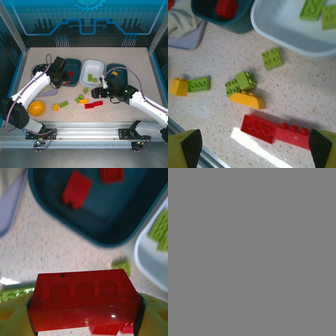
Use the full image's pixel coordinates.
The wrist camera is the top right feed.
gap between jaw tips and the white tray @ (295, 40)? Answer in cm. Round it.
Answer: 21
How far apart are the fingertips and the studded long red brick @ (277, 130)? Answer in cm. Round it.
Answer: 13
